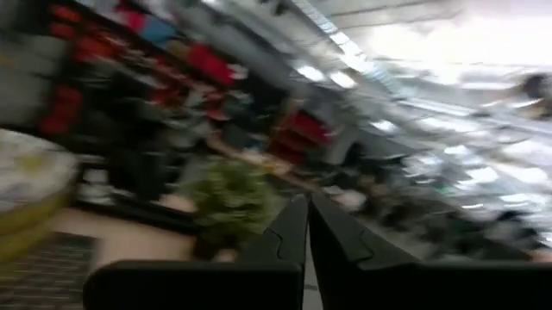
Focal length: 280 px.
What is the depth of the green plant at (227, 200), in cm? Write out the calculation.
Actual size: about 14.6 cm
Edge pixels: (196, 217), (265, 180)
Size in pixels = sqrt((265 - 196)^2 + (217 - 180)^2) = 78 px
Depth = focal length * actual size / size in pixels = 280 * 14.6 / 78 = 52.4 cm
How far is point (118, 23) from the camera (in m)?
2.103
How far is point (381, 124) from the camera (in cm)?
433.2
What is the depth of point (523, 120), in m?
3.325
